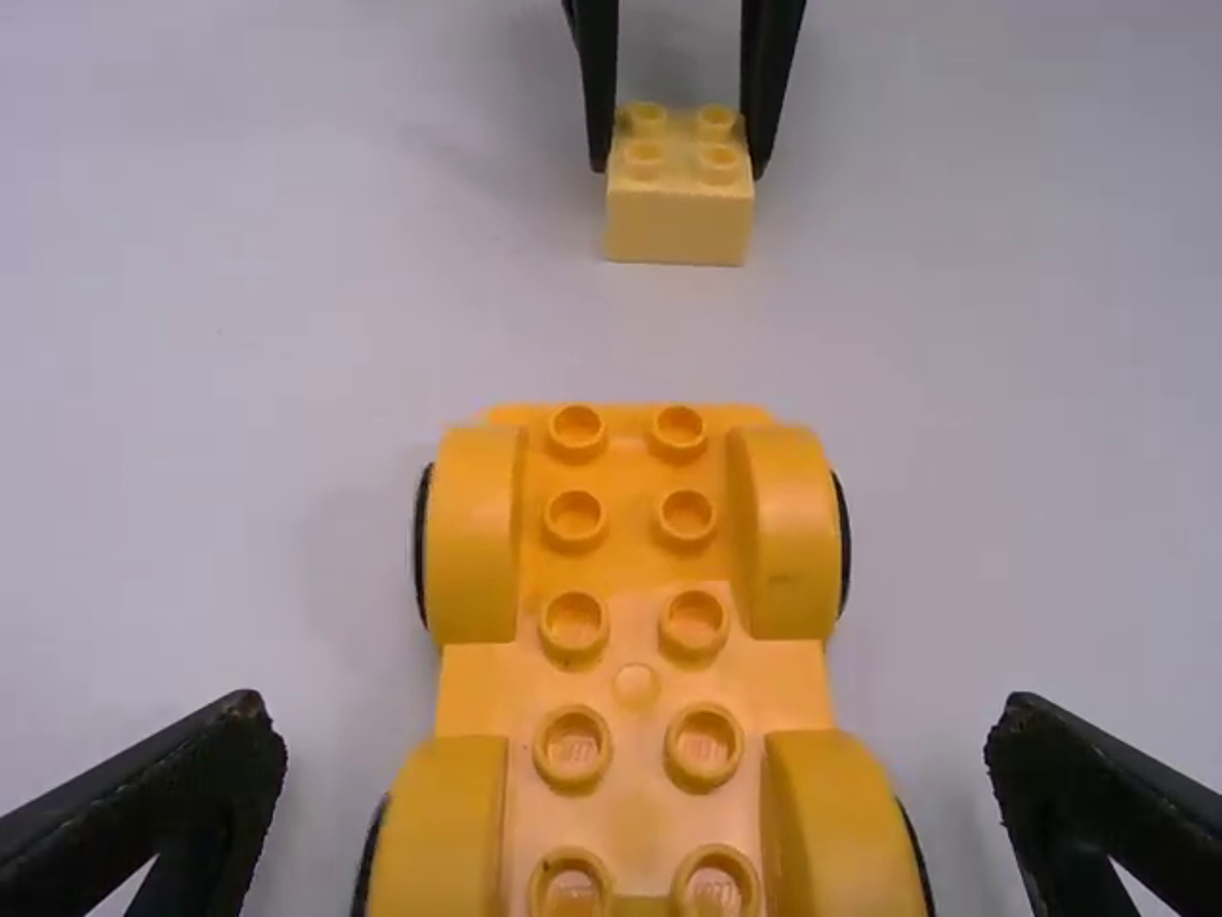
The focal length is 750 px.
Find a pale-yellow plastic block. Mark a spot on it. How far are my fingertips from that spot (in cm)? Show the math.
Where the fingertips would meet: pixel (631, 736), depth ~ 9.5 cm
Pale-yellow plastic block: pixel (680, 186), depth ~ 16.3 cm
Ahead = object depth - fingertip depth = 16.3 - 9.5 = 6.8 cm
Right of the fingertips ~ 1.1 cm
Down from the fingertips ~ -9.6 cm
Distance = sqrt(ahead**2 + right**2 + down**2) = sqrt(6.8**2 + 1.1**2 + (-9.6)**2) = 11.8 cm
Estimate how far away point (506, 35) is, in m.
0.244
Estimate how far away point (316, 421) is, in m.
0.148
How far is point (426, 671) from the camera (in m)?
0.119
